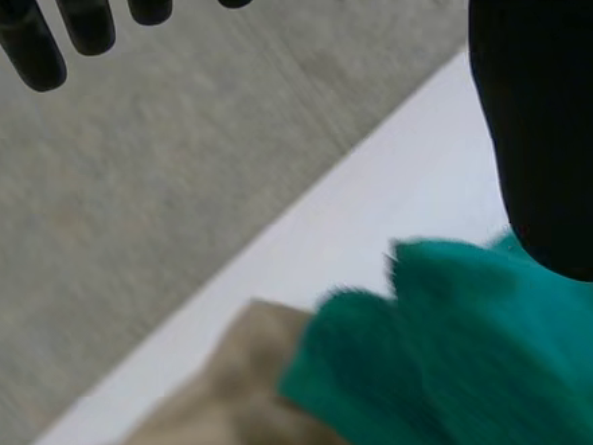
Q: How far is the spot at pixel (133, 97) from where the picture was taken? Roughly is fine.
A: Around 22 in
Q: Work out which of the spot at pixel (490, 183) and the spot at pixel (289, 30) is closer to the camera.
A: The spot at pixel (490, 183)
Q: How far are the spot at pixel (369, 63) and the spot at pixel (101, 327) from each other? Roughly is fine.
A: Around 17 in
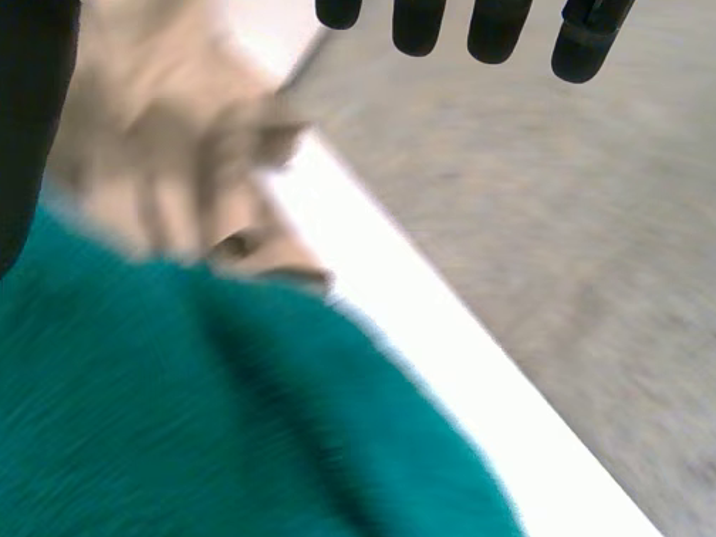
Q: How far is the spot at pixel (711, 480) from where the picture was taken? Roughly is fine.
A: Around 21 in
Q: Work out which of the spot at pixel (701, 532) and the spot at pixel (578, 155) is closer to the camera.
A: The spot at pixel (701, 532)
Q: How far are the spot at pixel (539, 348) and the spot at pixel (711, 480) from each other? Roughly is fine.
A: Around 8 in
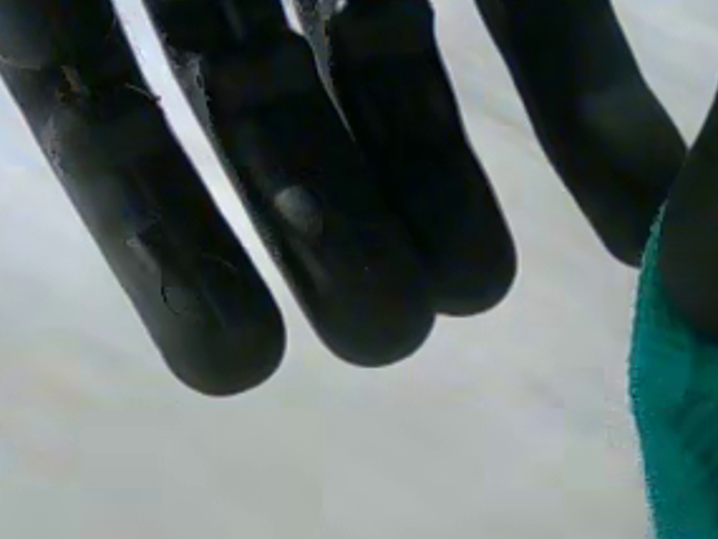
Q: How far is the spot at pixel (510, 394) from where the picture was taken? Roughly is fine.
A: Around 21 in
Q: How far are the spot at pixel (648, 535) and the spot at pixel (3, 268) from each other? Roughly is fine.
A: Around 17 in
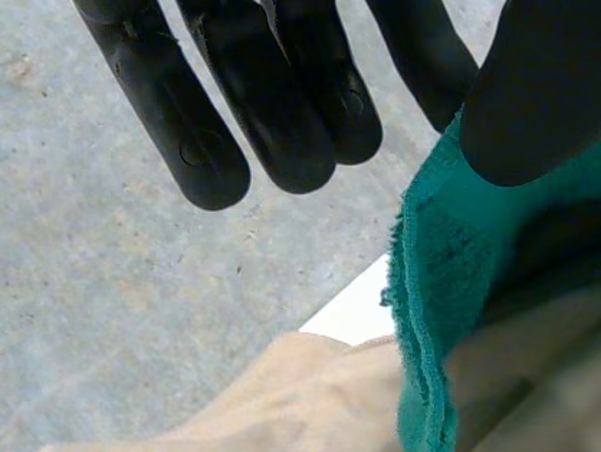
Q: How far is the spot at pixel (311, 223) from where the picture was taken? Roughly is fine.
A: Around 27 in
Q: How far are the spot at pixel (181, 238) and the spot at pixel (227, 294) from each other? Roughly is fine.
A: Around 3 in
